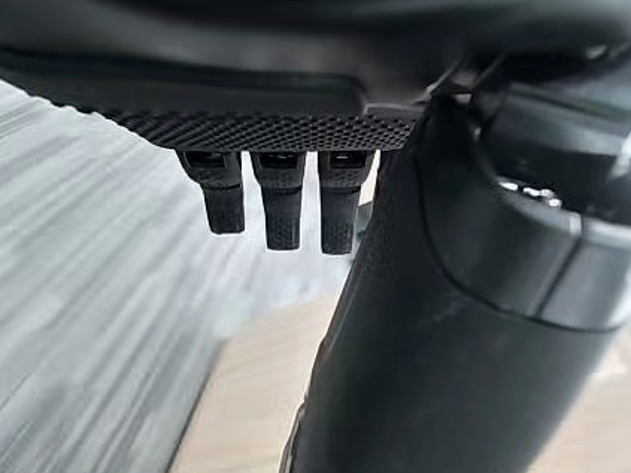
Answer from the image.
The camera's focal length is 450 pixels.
Along the camera's viewing axis, the surface at (x=482, y=78) is 2.1 inches out.
Seen from the camera, the surface at (x=24, y=345) lies at a depth of 29.1 inches.
The surface at (x=82, y=412) lies at roughly 30.9 inches from the camera.
Looking through the camera, the surface at (x=88, y=308) is about 34.1 inches away.
The surface at (x=120, y=352) has a depth from the camera of 35.1 inches.
From the viewpoint of this photo, the surface at (x=140, y=266) is 40.2 inches away.
